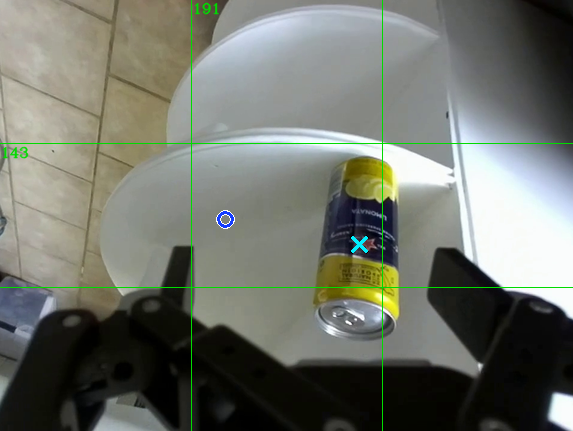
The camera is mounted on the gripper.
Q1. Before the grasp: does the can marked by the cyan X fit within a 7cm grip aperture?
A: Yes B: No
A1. A

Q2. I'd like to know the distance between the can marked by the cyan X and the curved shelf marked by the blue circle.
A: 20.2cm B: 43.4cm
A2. A

